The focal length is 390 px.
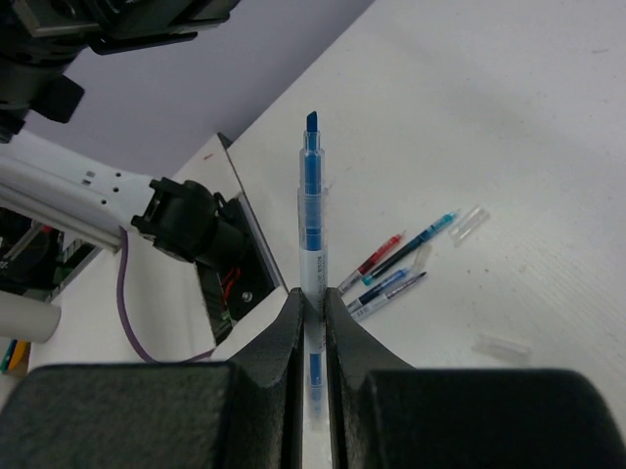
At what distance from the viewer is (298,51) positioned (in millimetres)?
679

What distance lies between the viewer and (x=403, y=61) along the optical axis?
0.53 metres

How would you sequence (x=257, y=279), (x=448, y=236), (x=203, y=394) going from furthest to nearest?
(x=257, y=279), (x=448, y=236), (x=203, y=394)

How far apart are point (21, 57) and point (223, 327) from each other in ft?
1.29

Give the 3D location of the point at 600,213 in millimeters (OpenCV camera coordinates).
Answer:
(228, -22, 311)

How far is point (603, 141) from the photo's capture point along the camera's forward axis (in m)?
0.33

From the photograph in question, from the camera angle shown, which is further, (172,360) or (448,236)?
(172,360)

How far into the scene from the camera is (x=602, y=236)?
11.94 inches

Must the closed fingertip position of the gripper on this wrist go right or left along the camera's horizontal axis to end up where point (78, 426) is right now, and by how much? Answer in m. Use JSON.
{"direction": "left", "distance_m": 0.018}

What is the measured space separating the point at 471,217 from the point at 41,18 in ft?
1.15

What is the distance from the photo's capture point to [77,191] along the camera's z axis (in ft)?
1.33

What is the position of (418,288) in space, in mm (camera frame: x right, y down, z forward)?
(95, 47, 375)

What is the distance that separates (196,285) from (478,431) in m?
0.58

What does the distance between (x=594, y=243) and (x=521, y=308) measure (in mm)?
76

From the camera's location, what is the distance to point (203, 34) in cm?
60.5

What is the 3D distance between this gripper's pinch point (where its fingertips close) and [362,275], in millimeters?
272

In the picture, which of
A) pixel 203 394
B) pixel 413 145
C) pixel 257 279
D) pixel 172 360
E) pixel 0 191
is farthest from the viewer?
pixel 0 191

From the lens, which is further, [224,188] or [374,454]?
[224,188]

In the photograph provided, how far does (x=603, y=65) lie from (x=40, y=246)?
1.76 meters

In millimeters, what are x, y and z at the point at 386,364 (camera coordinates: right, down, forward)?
(13, 25, 77)

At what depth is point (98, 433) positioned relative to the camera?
3.1 centimetres

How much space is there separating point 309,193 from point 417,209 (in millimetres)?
311

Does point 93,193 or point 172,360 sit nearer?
point 93,193

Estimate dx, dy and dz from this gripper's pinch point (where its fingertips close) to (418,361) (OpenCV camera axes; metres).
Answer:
(0.089, 0.091, 0.196)

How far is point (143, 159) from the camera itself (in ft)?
2.31

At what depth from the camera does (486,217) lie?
1.199 feet

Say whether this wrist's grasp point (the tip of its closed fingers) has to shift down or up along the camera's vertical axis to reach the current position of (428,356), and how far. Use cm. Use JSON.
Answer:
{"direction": "down", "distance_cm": 8.5}
